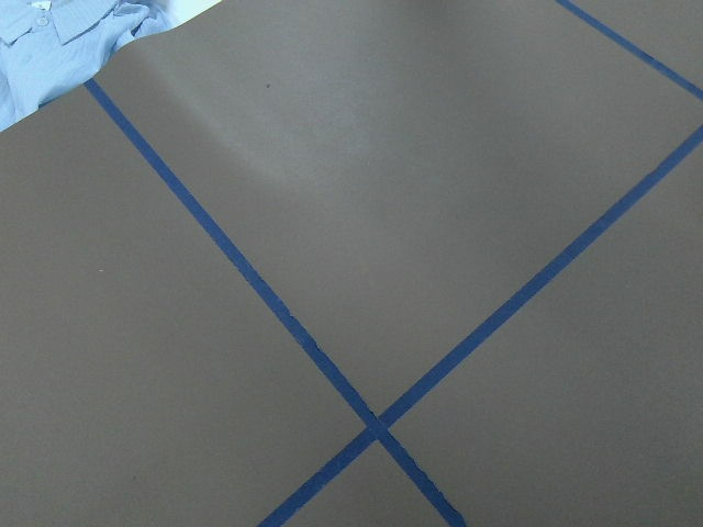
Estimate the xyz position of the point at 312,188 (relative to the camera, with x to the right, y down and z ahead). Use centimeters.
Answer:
(-3.3, -6.4, 42.0)

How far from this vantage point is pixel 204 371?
0.363 m

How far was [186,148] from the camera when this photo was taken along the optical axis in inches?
17.24

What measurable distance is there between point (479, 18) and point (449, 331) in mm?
312

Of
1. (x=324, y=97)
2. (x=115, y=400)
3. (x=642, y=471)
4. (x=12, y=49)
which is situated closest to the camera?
(x=642, y=471)

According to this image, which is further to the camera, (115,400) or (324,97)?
(324,97)

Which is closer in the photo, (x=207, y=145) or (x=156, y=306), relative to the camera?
(x=156, y=306)

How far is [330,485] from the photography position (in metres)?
0.333

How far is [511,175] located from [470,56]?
13.0cm

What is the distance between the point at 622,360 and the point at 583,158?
0.555 feet

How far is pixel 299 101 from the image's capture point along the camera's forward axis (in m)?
0.455

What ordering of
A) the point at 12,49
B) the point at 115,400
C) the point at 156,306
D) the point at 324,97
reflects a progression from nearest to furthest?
the point at 115,400, the point at 156,306, the point at 324,97, the point at 12,49

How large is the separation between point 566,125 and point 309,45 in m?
0.244

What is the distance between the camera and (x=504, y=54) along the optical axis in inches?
18.51

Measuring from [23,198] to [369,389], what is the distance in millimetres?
325

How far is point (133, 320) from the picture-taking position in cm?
38.0

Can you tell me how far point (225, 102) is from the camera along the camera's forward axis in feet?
1.498

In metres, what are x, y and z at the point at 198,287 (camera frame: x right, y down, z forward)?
(-0.117, 0.016, 0.388)

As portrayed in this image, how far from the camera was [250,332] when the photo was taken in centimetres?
37.4

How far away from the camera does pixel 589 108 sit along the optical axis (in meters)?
0.444

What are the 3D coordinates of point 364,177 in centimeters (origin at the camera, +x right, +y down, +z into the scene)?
(1.0, -7.4, 42.3)

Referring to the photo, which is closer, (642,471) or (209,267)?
(642,471)

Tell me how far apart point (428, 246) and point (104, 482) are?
0.919ft
